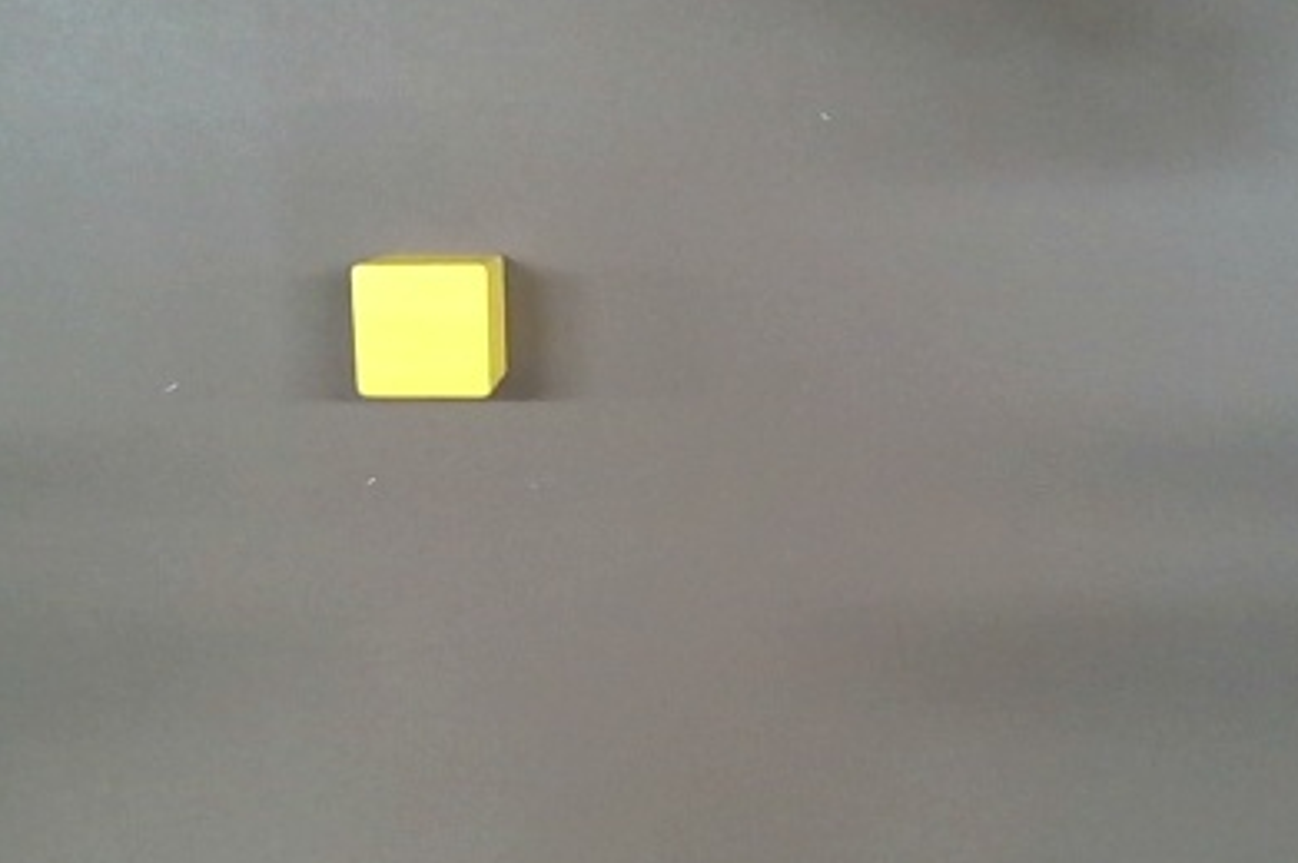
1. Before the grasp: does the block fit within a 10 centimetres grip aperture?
Yes
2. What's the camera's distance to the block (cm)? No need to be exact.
47 centimetres
